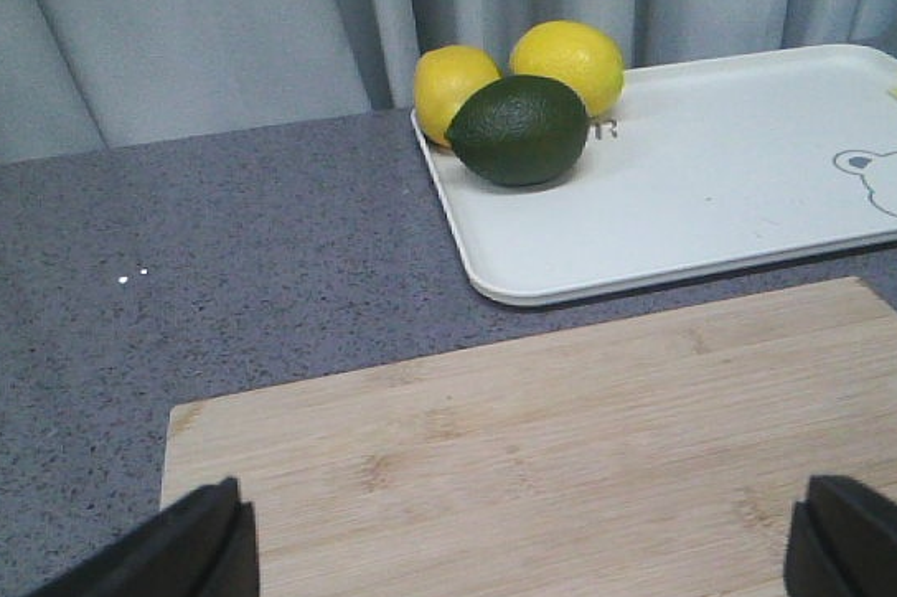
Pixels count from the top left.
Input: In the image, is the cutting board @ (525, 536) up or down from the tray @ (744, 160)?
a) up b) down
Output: b) down
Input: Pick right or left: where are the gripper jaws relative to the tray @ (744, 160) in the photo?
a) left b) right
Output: a) left
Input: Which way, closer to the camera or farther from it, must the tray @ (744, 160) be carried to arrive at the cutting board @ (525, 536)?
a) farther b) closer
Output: b) closer
